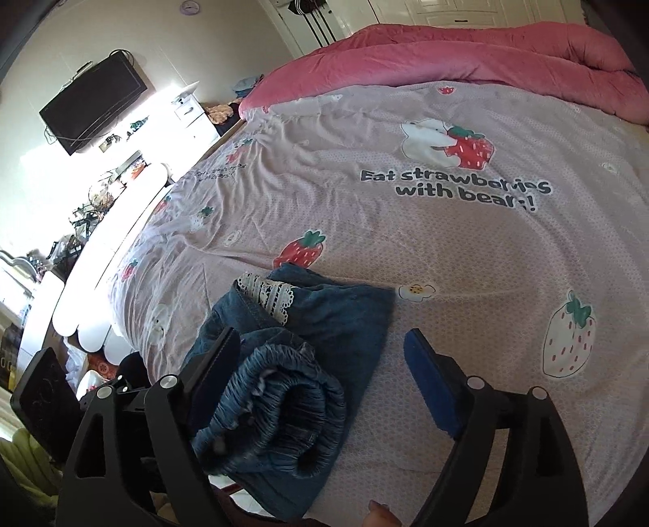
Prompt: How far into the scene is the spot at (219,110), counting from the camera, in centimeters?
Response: 155.0

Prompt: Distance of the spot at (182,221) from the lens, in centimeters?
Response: 51.2

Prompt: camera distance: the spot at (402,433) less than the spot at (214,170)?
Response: Yes.

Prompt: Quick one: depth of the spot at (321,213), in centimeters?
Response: 32.3

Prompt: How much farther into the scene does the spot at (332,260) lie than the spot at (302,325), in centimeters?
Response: 5.8

